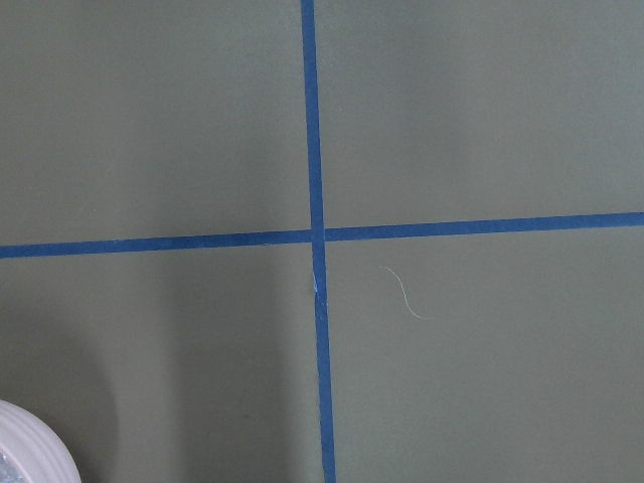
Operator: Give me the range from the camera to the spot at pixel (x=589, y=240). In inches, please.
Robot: 13.9 in.
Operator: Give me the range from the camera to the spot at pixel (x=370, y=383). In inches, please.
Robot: 14.2 in.
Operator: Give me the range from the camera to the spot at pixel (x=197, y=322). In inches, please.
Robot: 14.4 in.
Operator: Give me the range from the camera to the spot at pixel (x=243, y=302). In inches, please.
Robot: 14.4 in.
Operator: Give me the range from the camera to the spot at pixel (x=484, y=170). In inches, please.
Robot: 14.1 in.
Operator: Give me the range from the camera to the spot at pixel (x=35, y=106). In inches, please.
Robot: 14.7 in.
